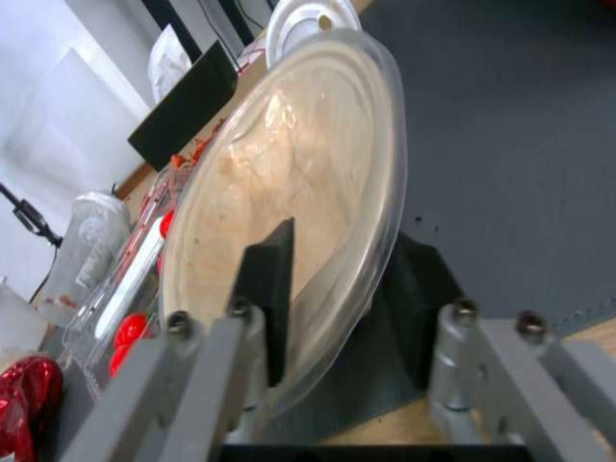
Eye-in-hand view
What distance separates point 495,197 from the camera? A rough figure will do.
7 in
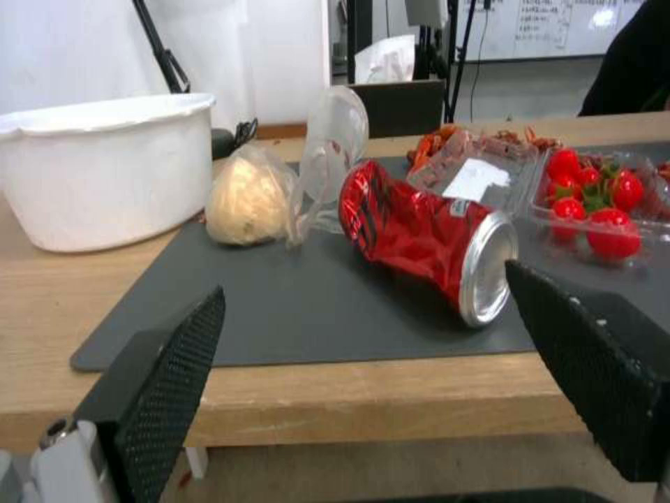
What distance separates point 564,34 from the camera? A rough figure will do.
94 in
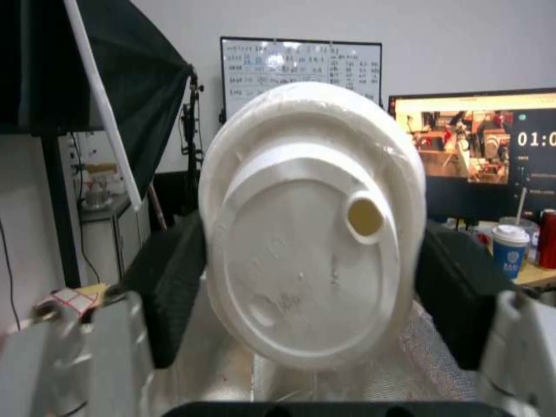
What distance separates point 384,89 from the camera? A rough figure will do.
110 in
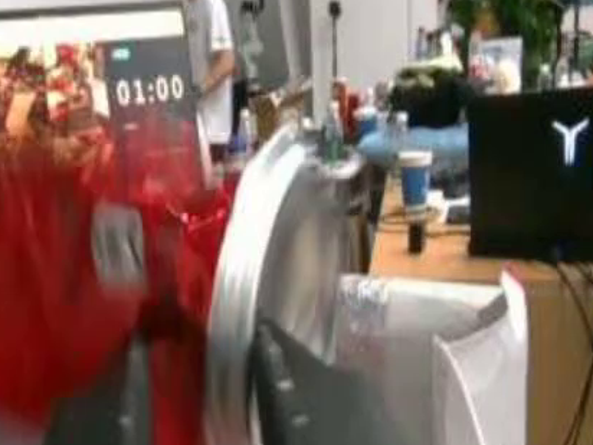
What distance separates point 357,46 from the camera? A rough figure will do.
216 in
